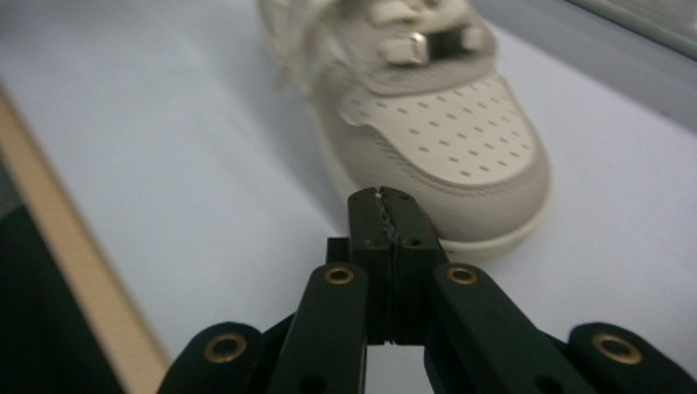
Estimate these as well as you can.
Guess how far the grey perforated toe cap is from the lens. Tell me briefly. Looks like 10.5 centimetres.
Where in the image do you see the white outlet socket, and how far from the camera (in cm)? I don't see a white outlet socket.
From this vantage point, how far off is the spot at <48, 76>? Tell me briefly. The camera is 17.8 centimetres from the spot at <48, 76>.
